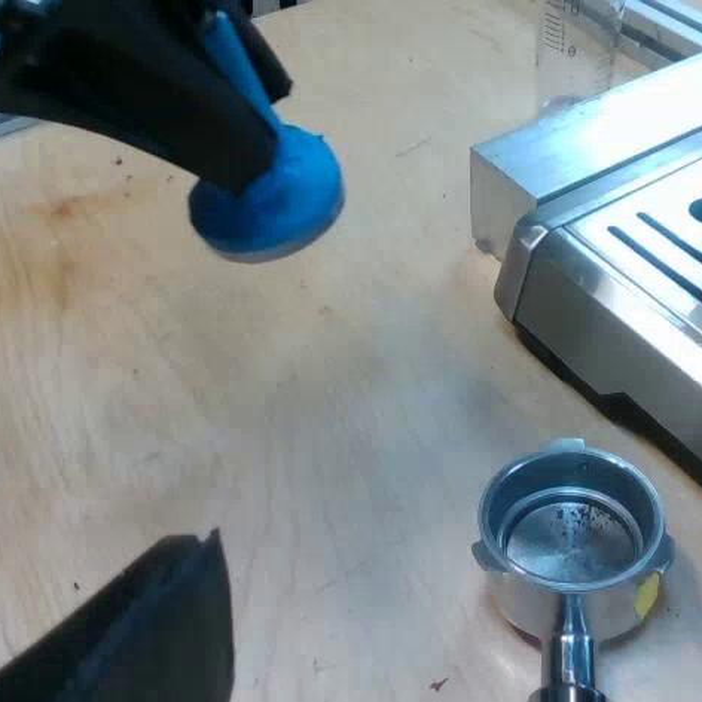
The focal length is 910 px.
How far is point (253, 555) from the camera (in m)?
0.333
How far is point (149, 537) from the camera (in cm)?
34.0
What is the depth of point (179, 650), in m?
0.093
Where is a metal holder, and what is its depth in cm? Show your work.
Position in the image: (573, 549)
Edges: (497, 604), (672, 545)
Span in the image = √((672 - 497)² + (604 - 545)²) = 185 px
True span ≈ 5.9 cm
Distance from the camera = focal length · true span / span in the image = 910 · 5.9 / 185 = 29.0 cm
